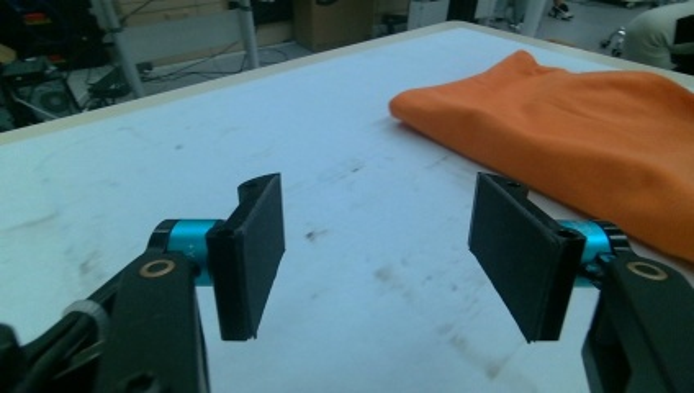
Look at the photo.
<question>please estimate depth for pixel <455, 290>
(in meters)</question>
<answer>0.191 meters</answer>
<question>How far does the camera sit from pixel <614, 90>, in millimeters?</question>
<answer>340 millimeters</answer>
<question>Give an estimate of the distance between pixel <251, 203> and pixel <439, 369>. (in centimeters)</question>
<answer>12.1 centimeters</answer>
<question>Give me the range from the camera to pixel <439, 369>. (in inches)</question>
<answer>6.2 inches</answer>
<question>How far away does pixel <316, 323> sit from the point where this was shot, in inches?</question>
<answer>6.9 inches</answer>
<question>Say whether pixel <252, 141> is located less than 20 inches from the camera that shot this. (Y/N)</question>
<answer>Y</answer>
